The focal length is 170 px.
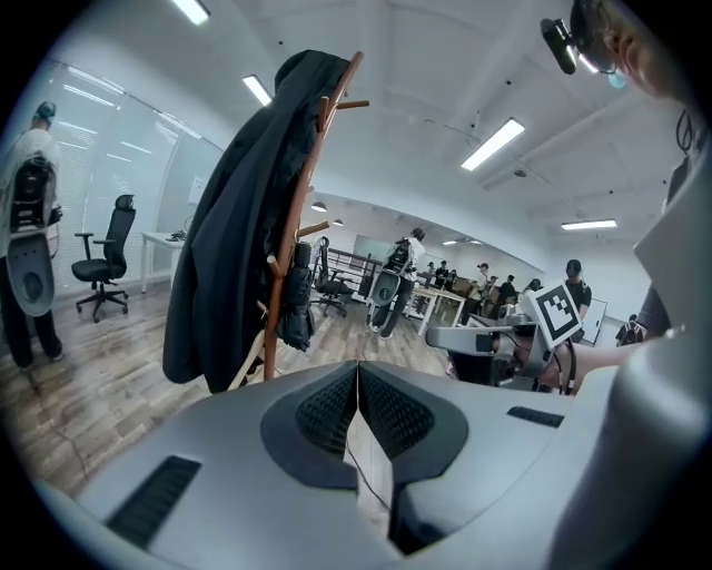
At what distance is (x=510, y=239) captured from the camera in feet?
10.713

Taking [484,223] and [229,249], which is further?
[484,223]

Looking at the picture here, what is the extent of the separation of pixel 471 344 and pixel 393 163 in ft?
12.994

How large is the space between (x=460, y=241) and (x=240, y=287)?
499.8cm

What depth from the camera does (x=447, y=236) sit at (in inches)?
162.96

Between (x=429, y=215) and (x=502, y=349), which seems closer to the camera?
(x=502, y=349)

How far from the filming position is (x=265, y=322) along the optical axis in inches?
16.35

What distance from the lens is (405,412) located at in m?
0.065

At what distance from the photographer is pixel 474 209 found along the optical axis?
3.208 m

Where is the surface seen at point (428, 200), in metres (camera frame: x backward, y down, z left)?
(-3.276, -1.789, -1.538)

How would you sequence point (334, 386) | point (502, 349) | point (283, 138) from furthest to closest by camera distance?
1. point (283, 138)
2. point (502, 349)
3. point (334, 386)

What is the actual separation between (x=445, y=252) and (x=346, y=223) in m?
2.796

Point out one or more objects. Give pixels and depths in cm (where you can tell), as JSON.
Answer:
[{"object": "person", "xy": [43, 115]}, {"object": "stand", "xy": [293, 241], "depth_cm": 39.4}]

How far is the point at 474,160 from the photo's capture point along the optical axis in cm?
186.7

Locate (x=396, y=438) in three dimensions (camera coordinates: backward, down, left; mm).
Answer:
(-69, 82, -20)

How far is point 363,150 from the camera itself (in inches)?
120.05

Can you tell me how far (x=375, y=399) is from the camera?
84mm

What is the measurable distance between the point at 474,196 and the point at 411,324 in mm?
3202
